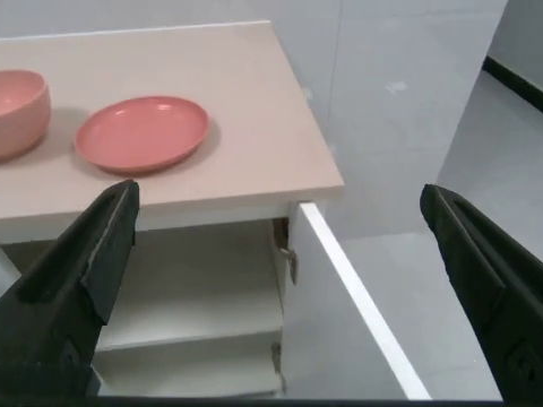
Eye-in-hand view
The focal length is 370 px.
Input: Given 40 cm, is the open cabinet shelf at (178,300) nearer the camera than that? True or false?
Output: False.
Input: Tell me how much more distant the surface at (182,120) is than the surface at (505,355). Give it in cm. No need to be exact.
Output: 42 cm.
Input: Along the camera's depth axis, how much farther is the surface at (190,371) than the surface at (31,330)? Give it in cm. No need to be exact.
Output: 82 cm.
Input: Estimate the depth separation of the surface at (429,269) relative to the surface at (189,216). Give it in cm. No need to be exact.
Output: 84 cm.
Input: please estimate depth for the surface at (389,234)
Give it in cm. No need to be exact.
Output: 150 cm.
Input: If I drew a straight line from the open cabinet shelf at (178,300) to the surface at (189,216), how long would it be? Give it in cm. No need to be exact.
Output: 35 cm.
